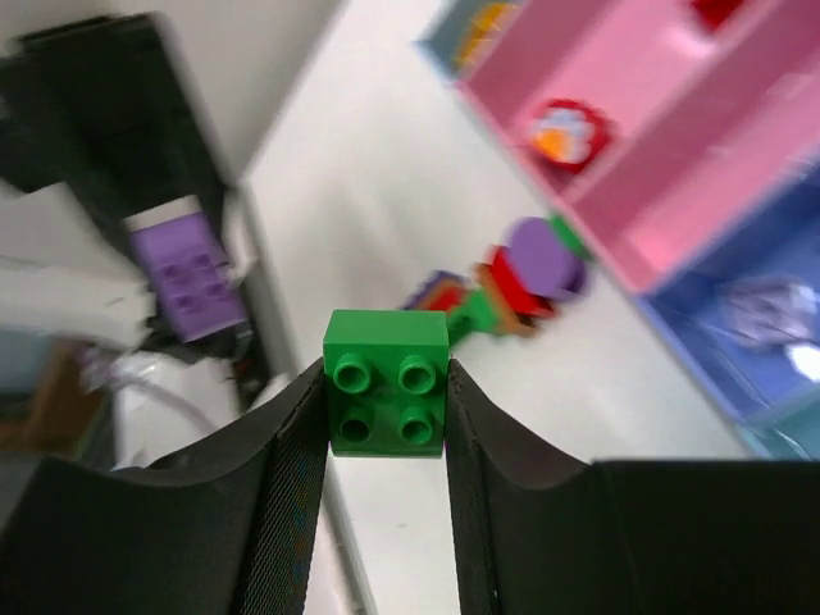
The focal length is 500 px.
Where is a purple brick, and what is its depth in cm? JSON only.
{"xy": [183, 259], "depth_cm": 25.0}
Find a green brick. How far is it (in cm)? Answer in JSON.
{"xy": [386, 358], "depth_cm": 12.4}
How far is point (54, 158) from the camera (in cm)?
24.0
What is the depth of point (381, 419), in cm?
13.2
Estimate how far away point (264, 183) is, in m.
0.764
